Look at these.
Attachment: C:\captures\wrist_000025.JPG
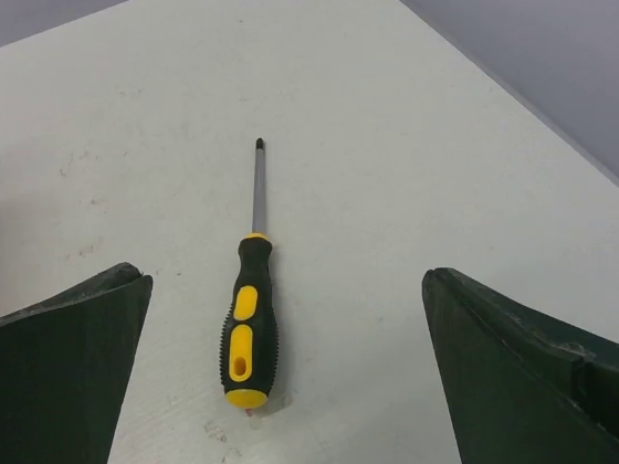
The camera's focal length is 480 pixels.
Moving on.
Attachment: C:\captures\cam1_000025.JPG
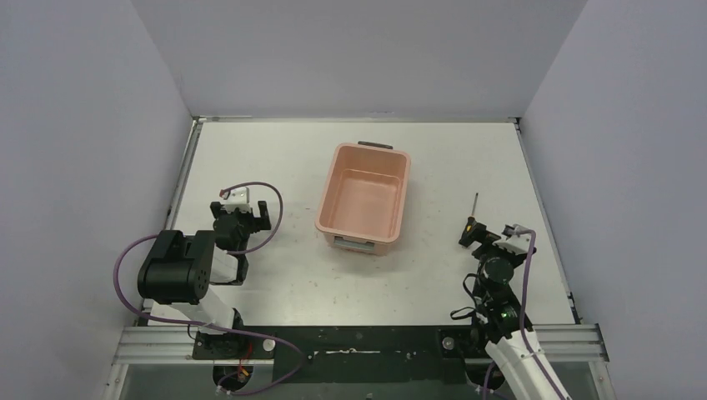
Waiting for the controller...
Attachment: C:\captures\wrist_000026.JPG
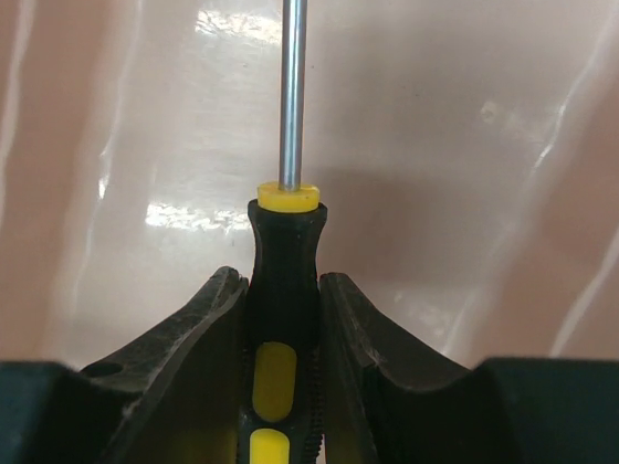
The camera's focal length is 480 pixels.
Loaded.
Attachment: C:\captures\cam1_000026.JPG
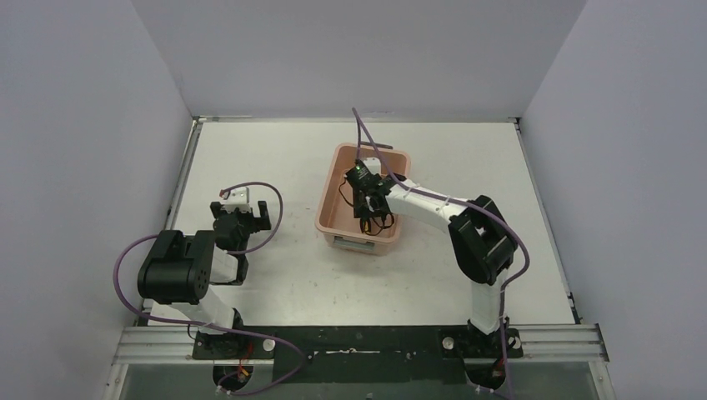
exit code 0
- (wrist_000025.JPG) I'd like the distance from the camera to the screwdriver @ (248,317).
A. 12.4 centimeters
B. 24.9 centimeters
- B
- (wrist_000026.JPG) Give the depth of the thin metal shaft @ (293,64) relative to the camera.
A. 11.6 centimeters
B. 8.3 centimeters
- A
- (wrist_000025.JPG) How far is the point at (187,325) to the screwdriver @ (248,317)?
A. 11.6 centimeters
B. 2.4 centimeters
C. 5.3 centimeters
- C
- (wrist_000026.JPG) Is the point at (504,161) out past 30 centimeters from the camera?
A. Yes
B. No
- B
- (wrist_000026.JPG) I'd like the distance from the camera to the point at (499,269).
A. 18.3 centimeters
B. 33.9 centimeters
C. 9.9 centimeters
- A
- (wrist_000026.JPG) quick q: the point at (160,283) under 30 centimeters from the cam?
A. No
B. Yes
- B
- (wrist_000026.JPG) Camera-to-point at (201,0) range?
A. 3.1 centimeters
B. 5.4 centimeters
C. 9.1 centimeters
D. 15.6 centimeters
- D
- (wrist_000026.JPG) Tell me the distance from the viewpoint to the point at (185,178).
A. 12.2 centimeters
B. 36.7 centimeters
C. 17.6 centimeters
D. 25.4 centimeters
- C
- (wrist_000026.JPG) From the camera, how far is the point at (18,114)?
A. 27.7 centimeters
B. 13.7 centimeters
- B
